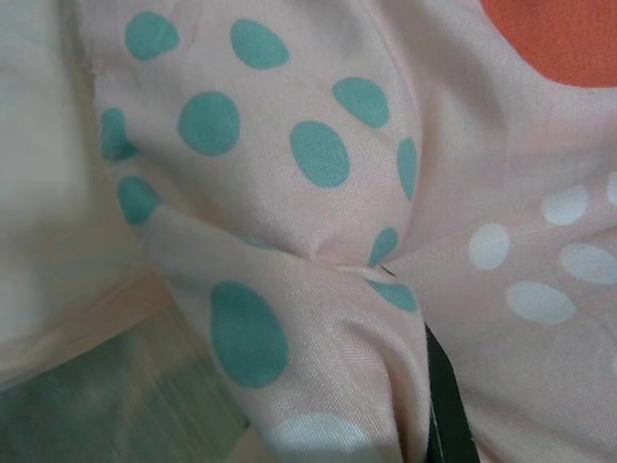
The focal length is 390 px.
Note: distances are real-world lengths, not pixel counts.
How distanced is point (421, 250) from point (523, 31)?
0.189 feet

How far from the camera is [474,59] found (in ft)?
0.295

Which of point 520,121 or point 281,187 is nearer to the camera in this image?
point 281,187

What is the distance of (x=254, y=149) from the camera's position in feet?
0.227

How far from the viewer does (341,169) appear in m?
0.071

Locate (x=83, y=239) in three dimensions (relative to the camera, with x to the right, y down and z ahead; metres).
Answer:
(-0.128, 0.004, 0.215)

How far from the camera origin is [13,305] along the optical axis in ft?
0.688

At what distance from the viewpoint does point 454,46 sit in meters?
0.091

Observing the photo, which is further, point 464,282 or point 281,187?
point 464,282

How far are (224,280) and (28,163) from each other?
206mm

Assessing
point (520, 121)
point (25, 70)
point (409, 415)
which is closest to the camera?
point (409, 415)

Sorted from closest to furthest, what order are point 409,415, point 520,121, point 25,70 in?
point 409,415 < point 520,121 < point 25,70

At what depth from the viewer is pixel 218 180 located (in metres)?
0.070

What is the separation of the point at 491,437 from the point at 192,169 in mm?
81

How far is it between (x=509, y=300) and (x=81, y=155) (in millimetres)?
225

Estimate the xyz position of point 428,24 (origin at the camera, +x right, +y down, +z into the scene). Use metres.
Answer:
(0.027, -0.049, 0.092)

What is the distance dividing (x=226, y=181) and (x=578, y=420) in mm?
84

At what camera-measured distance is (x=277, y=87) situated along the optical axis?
0.249 ft

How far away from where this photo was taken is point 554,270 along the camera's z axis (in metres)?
0.097

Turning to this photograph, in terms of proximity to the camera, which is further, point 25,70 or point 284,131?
point 25,70

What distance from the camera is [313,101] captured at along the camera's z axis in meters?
0.075

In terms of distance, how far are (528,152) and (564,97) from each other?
0.049 feet

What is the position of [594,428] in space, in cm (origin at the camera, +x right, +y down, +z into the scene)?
(5.6, 3.9, 7.8)
